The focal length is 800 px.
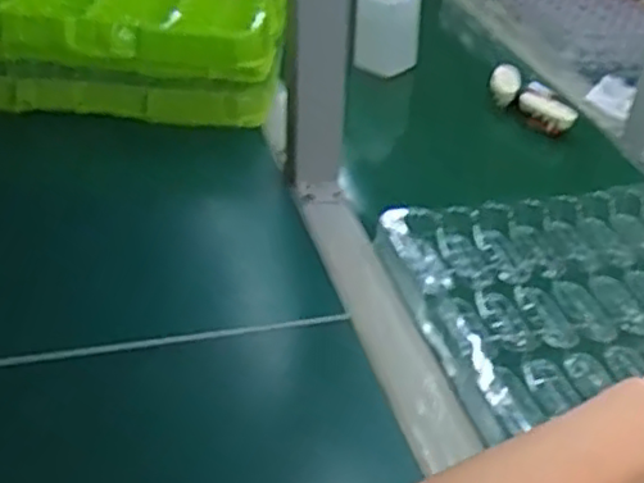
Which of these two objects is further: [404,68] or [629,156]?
[404,68]

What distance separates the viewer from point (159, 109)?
81.0cm

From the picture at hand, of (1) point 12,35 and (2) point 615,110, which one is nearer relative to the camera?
(1) point 12,35

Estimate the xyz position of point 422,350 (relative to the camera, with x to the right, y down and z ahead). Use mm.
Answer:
(66, 71, 512)

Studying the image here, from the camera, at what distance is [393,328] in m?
0.528

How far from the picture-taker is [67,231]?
2.770 feet

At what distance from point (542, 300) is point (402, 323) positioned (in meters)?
0.114

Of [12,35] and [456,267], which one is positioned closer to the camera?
[456,267]

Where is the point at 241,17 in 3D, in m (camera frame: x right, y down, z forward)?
(-0.080, -0.225, 0.878)

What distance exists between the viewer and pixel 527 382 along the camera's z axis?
1.634ft

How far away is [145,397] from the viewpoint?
50.8 cm

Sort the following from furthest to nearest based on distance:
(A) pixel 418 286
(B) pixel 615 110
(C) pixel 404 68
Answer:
(C) pixel 404 68 > (B) pixel 615 110 > (A) pixel 418 286

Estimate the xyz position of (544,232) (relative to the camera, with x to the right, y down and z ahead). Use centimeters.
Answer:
(18.3, -0.7, 64.8)

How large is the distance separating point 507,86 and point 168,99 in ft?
1.146

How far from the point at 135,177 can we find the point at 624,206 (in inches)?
19.51

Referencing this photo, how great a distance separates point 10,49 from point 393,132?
0.418m

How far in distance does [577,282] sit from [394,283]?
14.2cm

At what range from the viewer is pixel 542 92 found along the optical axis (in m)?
0.857

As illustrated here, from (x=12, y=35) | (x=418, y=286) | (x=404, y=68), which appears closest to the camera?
(x=418, y=286)

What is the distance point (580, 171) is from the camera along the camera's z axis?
82.0cm

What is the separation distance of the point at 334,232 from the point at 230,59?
22.2cm

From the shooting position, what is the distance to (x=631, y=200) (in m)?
0.667

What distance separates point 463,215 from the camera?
630 mm
